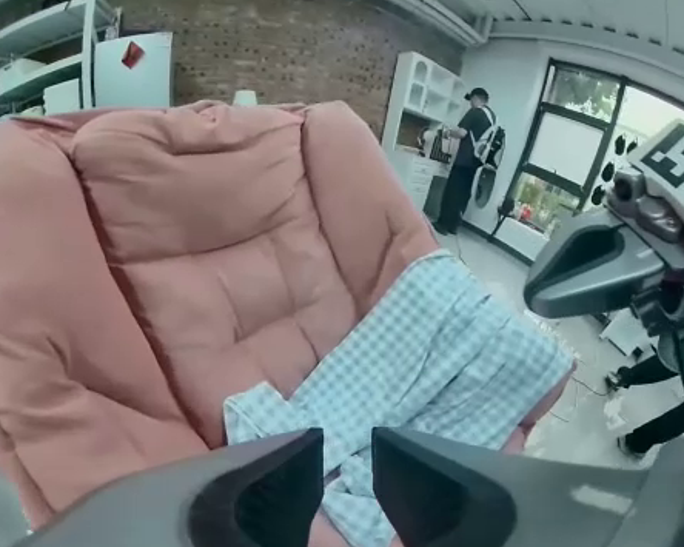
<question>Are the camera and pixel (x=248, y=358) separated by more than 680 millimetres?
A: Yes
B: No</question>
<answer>B: No</answer>
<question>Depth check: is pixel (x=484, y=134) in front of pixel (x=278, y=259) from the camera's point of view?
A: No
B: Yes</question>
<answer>A: No</answer>
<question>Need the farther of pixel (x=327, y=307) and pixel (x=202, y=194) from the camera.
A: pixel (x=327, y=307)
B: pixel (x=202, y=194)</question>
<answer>A: pixel (x=327, y=307)</answer>
